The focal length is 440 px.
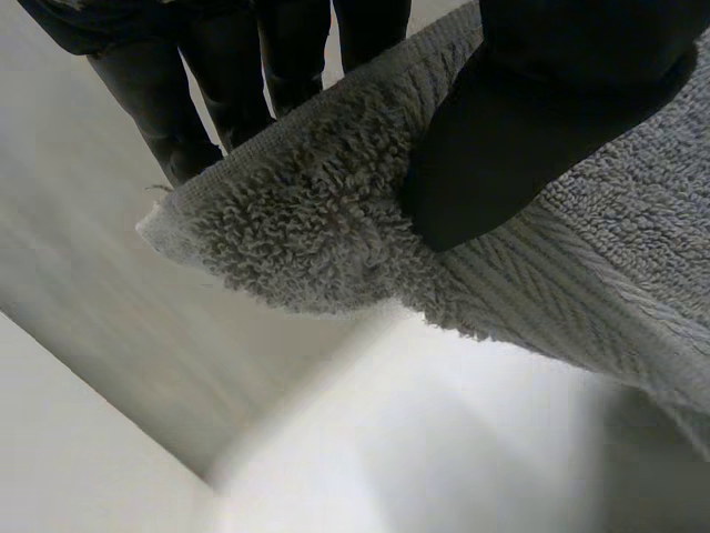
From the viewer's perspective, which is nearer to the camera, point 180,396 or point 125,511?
point 125,511

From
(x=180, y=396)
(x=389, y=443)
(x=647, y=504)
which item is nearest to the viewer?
(x=647, y=504)

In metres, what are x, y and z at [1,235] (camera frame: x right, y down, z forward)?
(-0.394, -0.038, 0.480)

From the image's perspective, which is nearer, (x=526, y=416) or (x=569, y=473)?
(x=569, y=473)

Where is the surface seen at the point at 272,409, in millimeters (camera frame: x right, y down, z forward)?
(-113, 188, 587)

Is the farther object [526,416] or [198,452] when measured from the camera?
[198,452]

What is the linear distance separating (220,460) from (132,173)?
378mm

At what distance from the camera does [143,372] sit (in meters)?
0.541

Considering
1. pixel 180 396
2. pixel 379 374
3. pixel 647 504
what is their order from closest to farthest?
pixel 647 504
pixel 379 374
pixel 180 396

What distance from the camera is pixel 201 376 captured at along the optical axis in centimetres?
55.9

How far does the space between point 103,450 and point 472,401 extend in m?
0.386

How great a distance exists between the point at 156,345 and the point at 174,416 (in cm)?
9.8

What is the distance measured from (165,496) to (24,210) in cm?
35.5

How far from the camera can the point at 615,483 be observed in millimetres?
223

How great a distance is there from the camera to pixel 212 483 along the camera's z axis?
538mm

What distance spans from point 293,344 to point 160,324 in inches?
6.61

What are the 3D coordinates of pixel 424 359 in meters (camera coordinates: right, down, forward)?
(0.068, 0.088, 0.431)

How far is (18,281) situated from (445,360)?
48.1 centimetres

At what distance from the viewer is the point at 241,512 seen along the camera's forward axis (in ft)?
1.450

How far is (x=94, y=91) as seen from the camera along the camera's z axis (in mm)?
480

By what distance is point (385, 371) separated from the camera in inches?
18.30

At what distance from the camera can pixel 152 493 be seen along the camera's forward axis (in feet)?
1.525

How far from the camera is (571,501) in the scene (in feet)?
0.755
